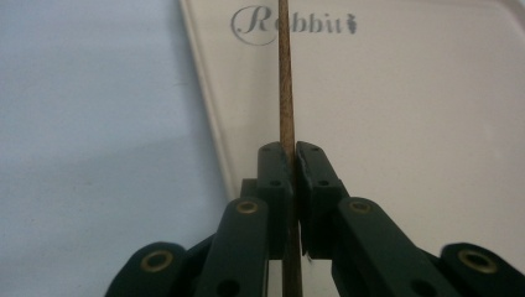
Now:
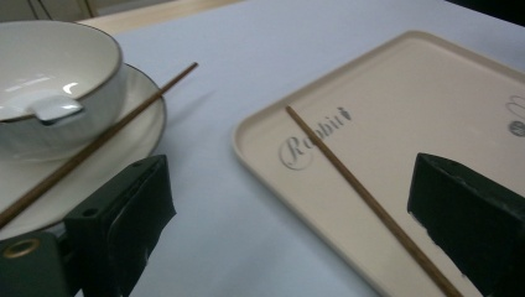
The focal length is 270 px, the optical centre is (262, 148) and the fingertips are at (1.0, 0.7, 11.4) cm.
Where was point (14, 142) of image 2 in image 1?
out of view
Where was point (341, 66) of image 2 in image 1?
out of view
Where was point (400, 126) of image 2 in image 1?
[405, 75]
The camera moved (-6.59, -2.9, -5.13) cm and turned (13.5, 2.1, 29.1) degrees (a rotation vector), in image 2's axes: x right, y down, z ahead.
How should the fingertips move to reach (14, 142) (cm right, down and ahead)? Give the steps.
Match in image 1: out of view, so can't triangulate
Depth ≈ 14.2 cm
Right of the camera ≈ -13.2 cm
Down from the camera ≈ -0.3 cm
From the fingertips = (right, down, depth) - fingertips = (-13.2, -0.3, 14.2) - (1.0, 0.7, 11.4) = (-14.2, -1.0, 2.8) cm
Between the fingers? no
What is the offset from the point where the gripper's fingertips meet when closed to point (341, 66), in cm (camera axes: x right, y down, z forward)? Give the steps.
Match in image 1: out of view, so can't triangulate
Depth ≈ 31.0 cm
Right of the camera = (x - centre x) × depth / focal length = (341 - 262) × 31.0 / 270 = 9.1 cm
Down from the camera = (y - centre y) × depth / focal length = (66 - 148) × 31.0 / 270 = -9.4 cm
From the fingertips = (right, down, depth) - fingertips = (9.1, -9.4, 31.0) - (1.0, 0.7, 11.4) = (8.1, -10.1, 19.6) cm
Between the fingers? no
